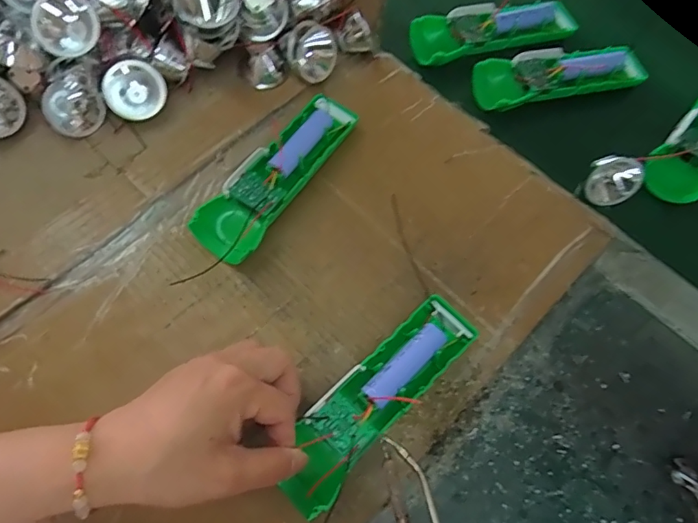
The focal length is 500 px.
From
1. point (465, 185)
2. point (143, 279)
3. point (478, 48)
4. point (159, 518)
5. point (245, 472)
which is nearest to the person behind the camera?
point (245, 472)

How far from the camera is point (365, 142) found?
0.41 metres

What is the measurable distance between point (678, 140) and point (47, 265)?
0.49 meters

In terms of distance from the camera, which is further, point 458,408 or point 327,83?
point 327,83

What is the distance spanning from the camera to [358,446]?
0.987 feet

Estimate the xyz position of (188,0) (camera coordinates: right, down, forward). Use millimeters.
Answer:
(-119, -193, 366)

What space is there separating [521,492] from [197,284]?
26.1 centimetres

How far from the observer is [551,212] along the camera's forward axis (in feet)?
1.27

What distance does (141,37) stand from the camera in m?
0.39

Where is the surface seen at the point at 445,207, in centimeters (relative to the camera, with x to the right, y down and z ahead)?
(7.6, -4.3, 39.2)

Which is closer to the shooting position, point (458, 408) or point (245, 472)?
point (245, 472)

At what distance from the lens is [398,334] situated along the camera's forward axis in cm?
33.6

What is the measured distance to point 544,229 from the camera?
1.250 ft

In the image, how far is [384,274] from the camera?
0.37 m

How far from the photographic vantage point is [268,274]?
14.46 inches

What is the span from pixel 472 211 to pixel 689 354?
18.3 cm

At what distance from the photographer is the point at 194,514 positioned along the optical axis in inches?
12.08

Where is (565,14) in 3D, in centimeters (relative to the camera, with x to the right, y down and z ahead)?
(19.9, -22.7, 45.5)

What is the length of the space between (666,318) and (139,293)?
383mm

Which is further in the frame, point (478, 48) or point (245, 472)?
point (478, 48)

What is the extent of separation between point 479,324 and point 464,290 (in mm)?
27

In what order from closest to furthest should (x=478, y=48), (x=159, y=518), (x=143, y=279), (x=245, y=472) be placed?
(x=245, y=472) → (x=159, y=518) → (x=143, y=279) → (x=478, y=48)

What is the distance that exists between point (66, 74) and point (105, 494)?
29.7 centimetres
